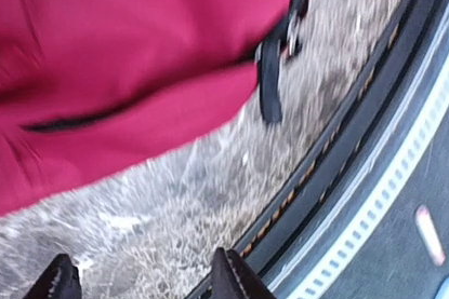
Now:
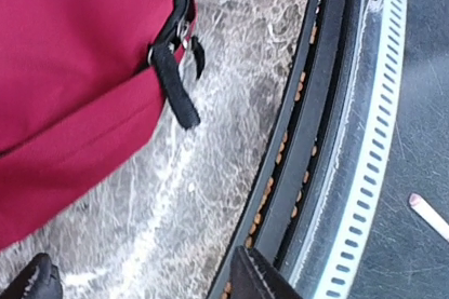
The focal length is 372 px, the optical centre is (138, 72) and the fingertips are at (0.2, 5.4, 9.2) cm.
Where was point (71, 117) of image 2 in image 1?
[164, 92]
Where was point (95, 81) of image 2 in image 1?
[192, 53]
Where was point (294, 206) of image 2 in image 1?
[324, 192]
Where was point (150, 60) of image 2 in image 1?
[258, 58]
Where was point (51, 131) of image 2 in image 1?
[141, 104]
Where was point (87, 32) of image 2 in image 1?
[194, 0]
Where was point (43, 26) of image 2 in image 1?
out of view
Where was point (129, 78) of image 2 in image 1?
[229, 64]
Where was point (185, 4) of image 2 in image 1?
[300, 0]
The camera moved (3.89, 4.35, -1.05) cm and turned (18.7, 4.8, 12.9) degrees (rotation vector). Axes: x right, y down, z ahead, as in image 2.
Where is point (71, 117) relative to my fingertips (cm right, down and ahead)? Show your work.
In image 1: (164, 92)
Lens distortion: small
Corrected for the turn = (164, 92) rotated by (-18.7, -4.8, -12.9) degrees = (152, 216)
Parallax in y = 216 - 117 = 99 px
Pixels from centre = 216 - 72 = 144 px
Depth = (focal length * move down - pixels from centre * move ahead) / parallax = (372 * 4.35 - 144 * (-1.05)) / 99 = (1618.2 - (-151.2)) / 99 = 1769.4 / 99 = 17.9 cm
Right of the camera = (x - centre x) * depth / focal length = (71 - 138) * 17.9 / 372 = -3.2 cm
Down from the camera = (y - centre y) * depth / focal length = (117 - 72) * 17.9 / 372 = 2.2 cm
From the fingertips = (right, down, depth) - fingertips = (-3.2, 2.2, 17.9) - (0.2, 5.4, 9.2) = (-3.4, -3.2, 8.7) cm
Would closing now pinch that exact spot? no
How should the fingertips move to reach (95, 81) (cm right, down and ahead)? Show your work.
In image 1: (192, 53)
Lens distortion: small
Corrected for the turn = (192, 53) rotated by (-18.7, -4.8, -12.9) degrees = (170, 167)
Parallax in y = 167 - 81 = 86 px
Pixels from centre = 167 - 72 = 95 px
Depth = (focal length * move down - pixels from centre * move ahead) / parallax = (372 * 4.35 - 95 * (-1.05)) / 86 = (1618.2 - (-99.75)) / 86 = 1717.95 / 86 = 20.0 cm
Right of the camera = (x - centre x) * depth / focal length = (95 - 138) * 20.0 / 372 = -2.3 cm
Down from the camera = (y - centre y) * depth / focal length = (81 - 72) * 20.0 / 372 = 0.5 cm
From the fingertips = (right, down, depth) - fingertips = (-2.3, 0.5, 20.0) - (0.2, 5.4, 9.2) = (-2.5, -4.9, 10.8) cm
Would closing now pinch that exact spot? no
